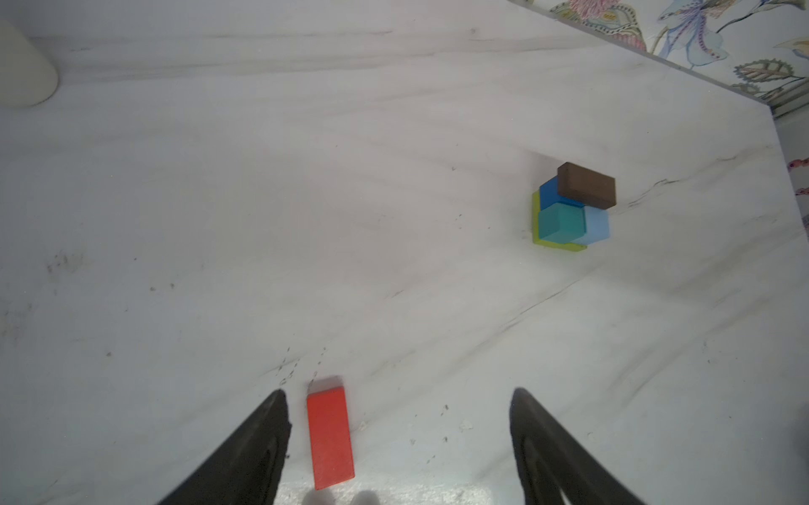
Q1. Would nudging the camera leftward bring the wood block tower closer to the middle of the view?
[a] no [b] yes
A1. a

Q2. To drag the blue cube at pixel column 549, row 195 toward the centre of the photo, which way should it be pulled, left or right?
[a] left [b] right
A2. a

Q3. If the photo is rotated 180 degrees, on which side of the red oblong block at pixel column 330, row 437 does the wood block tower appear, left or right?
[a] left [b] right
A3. a

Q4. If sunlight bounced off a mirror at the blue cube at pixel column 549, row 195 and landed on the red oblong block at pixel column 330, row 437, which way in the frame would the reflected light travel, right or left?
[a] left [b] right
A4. a

